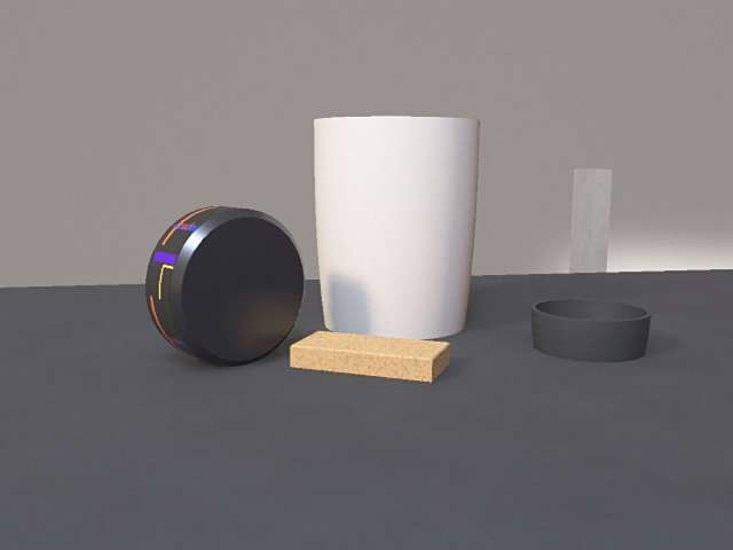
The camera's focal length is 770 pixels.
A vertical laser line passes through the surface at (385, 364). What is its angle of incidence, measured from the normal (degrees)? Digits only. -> 90
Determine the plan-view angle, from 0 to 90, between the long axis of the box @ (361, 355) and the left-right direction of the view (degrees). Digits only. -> 20
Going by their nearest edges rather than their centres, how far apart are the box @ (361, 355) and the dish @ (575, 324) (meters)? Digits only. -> 0.061
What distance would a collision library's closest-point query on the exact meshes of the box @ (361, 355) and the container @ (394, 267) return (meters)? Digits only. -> 0.039
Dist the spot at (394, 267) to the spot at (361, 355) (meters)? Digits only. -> 0.084
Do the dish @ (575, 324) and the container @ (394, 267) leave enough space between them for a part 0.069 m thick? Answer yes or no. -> No.
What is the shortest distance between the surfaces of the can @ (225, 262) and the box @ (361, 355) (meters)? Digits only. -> 0.010
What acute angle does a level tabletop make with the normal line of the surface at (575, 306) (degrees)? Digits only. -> 2
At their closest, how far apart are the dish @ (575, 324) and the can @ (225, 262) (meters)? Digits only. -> 0.135
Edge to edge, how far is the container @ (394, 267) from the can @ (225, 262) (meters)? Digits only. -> 0.041
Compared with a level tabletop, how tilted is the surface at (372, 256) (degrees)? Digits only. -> 86
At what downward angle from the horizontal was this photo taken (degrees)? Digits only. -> 9
